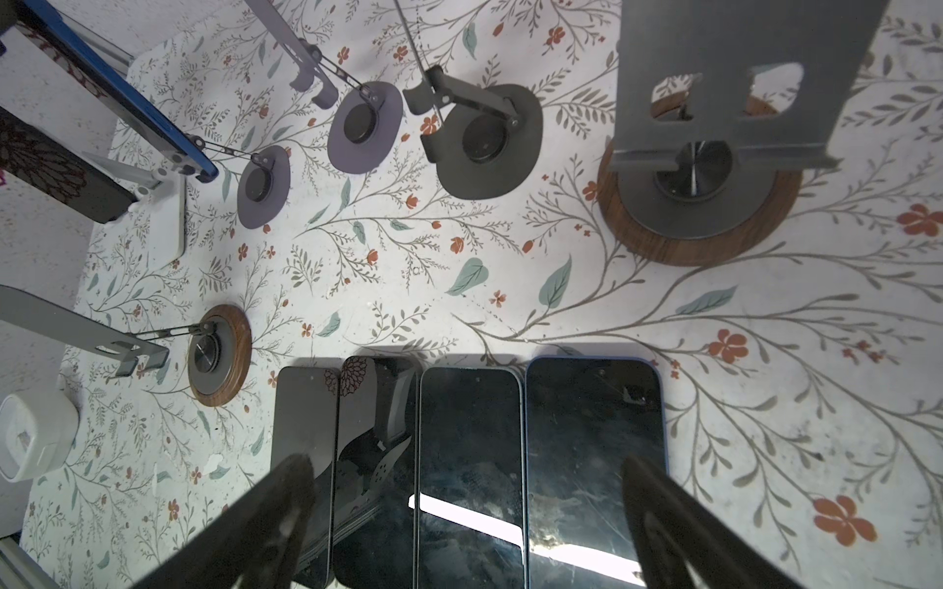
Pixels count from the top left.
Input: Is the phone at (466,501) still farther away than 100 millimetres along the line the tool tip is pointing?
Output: Nope
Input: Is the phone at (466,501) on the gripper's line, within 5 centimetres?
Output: Nope
